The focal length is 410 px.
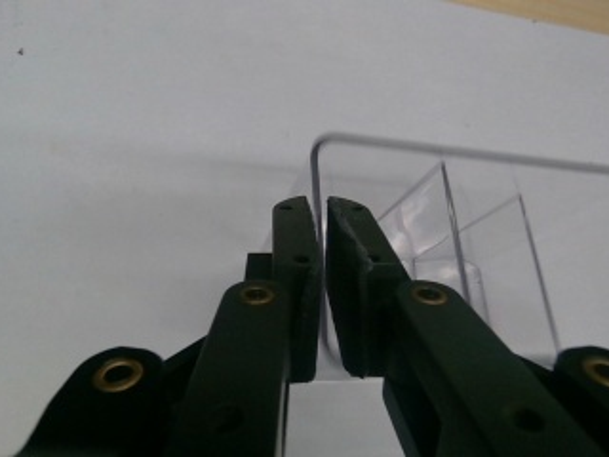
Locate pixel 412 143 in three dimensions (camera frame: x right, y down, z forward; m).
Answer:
(0.064, -0.051, 0.250)

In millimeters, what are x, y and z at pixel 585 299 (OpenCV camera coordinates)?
(162, 41, 243)

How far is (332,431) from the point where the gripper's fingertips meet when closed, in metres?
0.108

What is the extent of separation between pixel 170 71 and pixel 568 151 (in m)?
0.259

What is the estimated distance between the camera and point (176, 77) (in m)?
0.224

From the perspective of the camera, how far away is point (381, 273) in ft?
0.270

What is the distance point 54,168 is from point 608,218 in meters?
0.323

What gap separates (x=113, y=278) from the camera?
180 mm

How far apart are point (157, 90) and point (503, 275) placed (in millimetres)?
215

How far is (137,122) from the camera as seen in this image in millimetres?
209

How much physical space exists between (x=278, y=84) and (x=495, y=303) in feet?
0.566

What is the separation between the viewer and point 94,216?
0.614 feet

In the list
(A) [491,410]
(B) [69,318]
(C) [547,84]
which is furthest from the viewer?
(C) [547,84]

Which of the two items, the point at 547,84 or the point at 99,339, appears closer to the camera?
the point at 99,339

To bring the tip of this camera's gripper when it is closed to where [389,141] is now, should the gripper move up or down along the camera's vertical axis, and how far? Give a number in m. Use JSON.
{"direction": "up", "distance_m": 0.059}

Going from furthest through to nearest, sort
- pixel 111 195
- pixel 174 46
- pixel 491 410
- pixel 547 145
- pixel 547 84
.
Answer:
1. pixel 547 84
2. pixel 547 145
3. pixel 174 46
4. pixel 111 195
5. pixel 491 410

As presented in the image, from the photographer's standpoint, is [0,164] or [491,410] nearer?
[491,410]

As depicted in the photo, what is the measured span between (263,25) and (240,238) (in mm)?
139

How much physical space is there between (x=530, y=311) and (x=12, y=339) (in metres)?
0.252

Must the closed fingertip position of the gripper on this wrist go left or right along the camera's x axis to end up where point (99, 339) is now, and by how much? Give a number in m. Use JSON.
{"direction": "left", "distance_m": 0.092}

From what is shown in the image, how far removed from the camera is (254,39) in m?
0.247

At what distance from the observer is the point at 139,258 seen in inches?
7.34

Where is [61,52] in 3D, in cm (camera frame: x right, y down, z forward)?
(-12.7, -9.2, 21.1)

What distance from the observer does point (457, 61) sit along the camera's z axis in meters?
0.284

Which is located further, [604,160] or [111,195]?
[604,160]

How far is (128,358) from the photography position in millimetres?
61

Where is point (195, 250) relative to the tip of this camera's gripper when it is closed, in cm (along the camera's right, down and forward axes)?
(-5.7, 0.3, 8.1)
